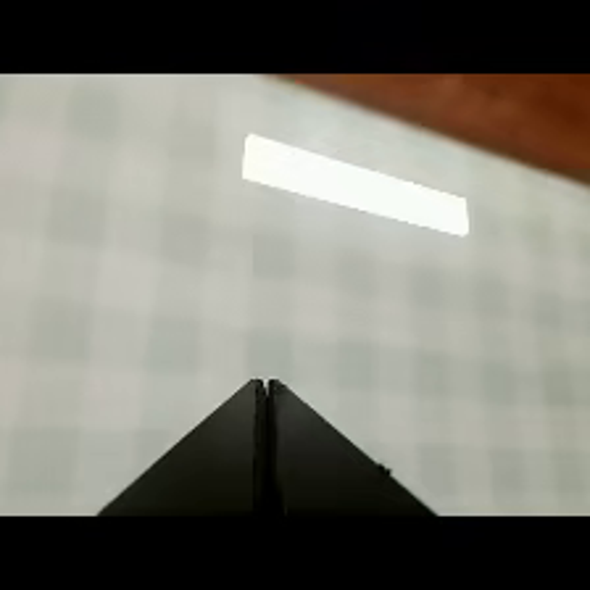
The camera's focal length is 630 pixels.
How far into the scene is the spot at column 161, row 343, counting from the camera?
(A) 1845 mm (B) 908 mm (C) 447 mm (D) 220 mm
Answer: C
From where this photo was taken, how far away is the spot at column 317, row 225?
(A) 535 mm (B) 279 mm
Answer: A
Is the spot at column 262, row 198 or the spot at column 114, row 377 the nearer one?
(A) the spot at column 114, row 377 (B) the spot at column 262, row 198
Answer: A
Along the viewing direction, how far away is the spot at column 375, row 317?
(A) 862 mm (B) 216 mm (C) 543 mm (D) 343 mm
Answer: C
What's the camera depth reading for the spot at column 206, row 262?
(A) 266 mm (B) 479 mm (C) 148 mm
Answer: B
please estimate depth for the spot at column 40, row 212
(A) 1661 mm (B) 845 mm (C) 430 mm (D) 218 mm
Answer: C
